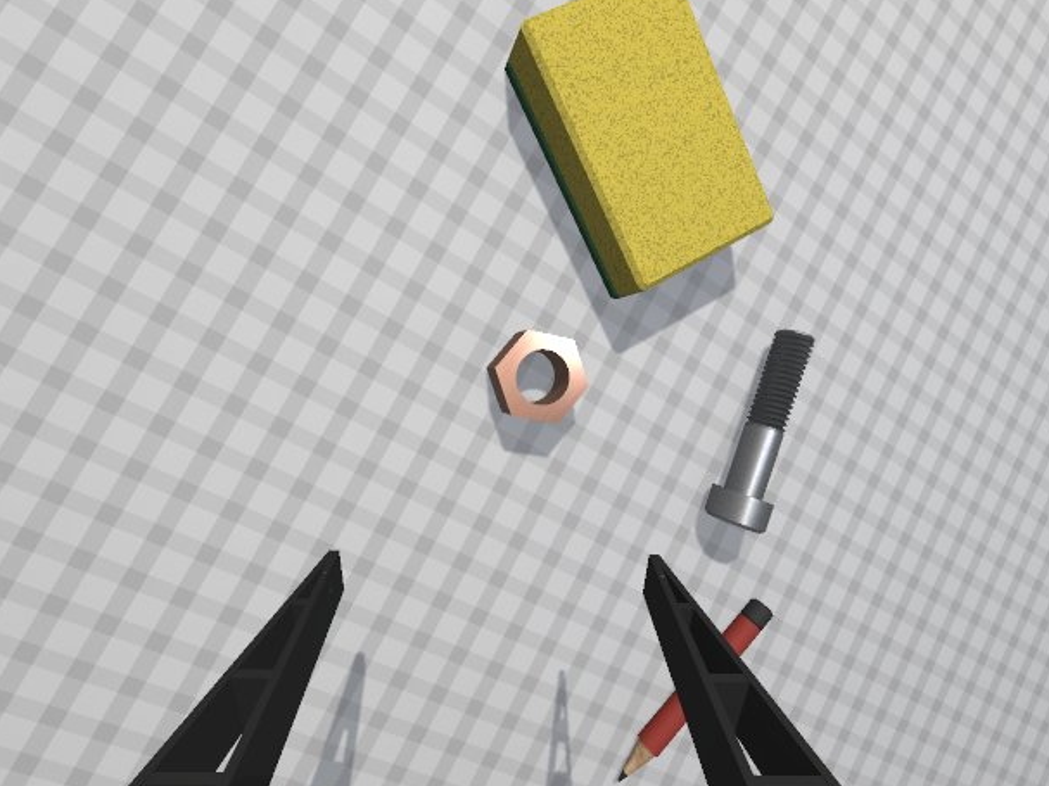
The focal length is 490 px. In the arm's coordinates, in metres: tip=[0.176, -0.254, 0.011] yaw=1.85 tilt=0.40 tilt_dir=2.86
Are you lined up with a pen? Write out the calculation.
Pen: pixel (671, 710)
Going straight down, the gripper lands at: (456, 497)
Error right in the picture ≈ 0.093 m
Error up in the picture ≈ -0.095 m
Picture right, in the arm's axes = (cos(yaw), sin(yaw)) = (cos(1.85), sin(1.85)) = (-0.276, 0.961)
Picture up, in the arm's axes = (-sin(yaw), cos(yaw)) = (-0.961, -0.276)
Move = error right × picture right + error up × picture up = 0.093 × (-0.276, 0.961) + (-0.095) × (-0.961, -0.276) = (0.066, 0.116) m
New position = tip + move = (0.176, -0.254) + (0.066, 0.116) = (0.242, -0.138) m
Distance to move = √(0.066² + 0.116²) = 0.133 m
Lined up (within 0.02 m)? 0.133 ≥ 0.02, so no
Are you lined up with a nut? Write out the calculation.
Nut: pixel (562, 384)
Going straight down, the gripper lands at: (456, 497)
Error right in the picture ≈ 0.039 m
Error up in the picture ≈ 0.045 m
Picture right, in the arm's axes = (cos(yaw), sin(yaw)) = (cos(1.85), sin(1.85)) = (-0.276, 0.961)
Picture up, in the arm's axes = (-sin(yaw), cos(yaw)) = (-0.961, -0.276)
Move = error right × picture right + error up × picture up = 0.039 × (-0.276, 0.961) + 0.045 × (-0.961, -0.276) = (-0.054, 0.025) m
New position = tip + move = (0.176, -0.254) + (-0.054, 0.025) = (0.122, -0.229) m
Distance to move = √((-0.054)² + 0.025²) = 0.060 m
Lined up (within 0.02 m)? 0.060 ≥ 0.02, so no
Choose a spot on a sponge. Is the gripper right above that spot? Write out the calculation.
Sponge: pixel (636, 130)
Going straight down, the gripper lands at: (456, 497)
Error right in the picture ≈ 0.059 m
Error up in the picture ≈ 0.137 m
Picture right, in the arm's axes = (cos(yaw), sin(yaw)) = (cos(1.85), sin(1.85)) = (-0.276, 0.961)
Picture up, in the arm's axes = (-sin(yaw), cos(yaw)) = (-0.961, -0.276)
Move = error right × picture right + error up × picture up = 0.059 × (-0.276, 0.961) + 0.137 × (-0.961, -0.276) = (-0.148, 0.019) m
New position = tip + move = (0.176, -0.254) + (-0.148, 0.019) = (0.028, -0.235) m
Distance to move = √((-0.148)² + 0.019²) = 0.149 m
Lined up (within 0.02 m)? 0.149 ≥ 0.02, so no
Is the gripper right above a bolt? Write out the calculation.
Bolt: pixel (762, 436)
Going straight down, the gripper lands at: (456, 497)
Error right in the picture ≈ 0.125 m
Error up in the picture ≈ 0.025 m
Picture right, in the arm's axes = (cos(yaw), sin(yaw)) = (cos(1.85), sin(1.85)) = (-0.276, 0.961)
Picture up, in the arm's axes = (-sin(yaw), cos(yaw)) = (-0.961, -0.276)
Move = error right × picture right + error up × picture up = 0.125 × (-0.276, 0.961) + 0.025 × (-0.961, -0.276) = (-0.059, 0.113) m
New position = tip + move = (0.176, -0.254) + (-0.059, 0.113) = (0.117, -0.141) m
Distance to move = √((-0.059)² + 0.113²) = 0.127 m
Lined up (within 0.02 m)? 0.127 ≥ 0.02, so no
